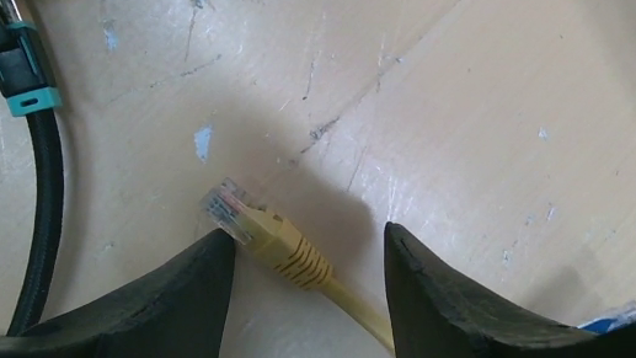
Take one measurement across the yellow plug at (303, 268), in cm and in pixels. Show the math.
Real size ≈ 1.2 cm
Endpoints: (294, 283), (317, 249)
Size in pixels = √((317 − 294)² + (283 − 249)²) = 41 px
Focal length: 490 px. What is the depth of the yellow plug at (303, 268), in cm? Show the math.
Distance = focal length × real size ÷ size in pixels = 490 × 1.2 ÷ 41 = 14.3 cm
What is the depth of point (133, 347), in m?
0.070
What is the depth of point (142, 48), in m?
0.138
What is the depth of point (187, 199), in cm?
14.6
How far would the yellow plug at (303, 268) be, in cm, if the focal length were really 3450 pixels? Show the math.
Distance = focal length × real size ÷ size in pixels = 3450 × 1.2 ÷ 41 = 101.0 cm
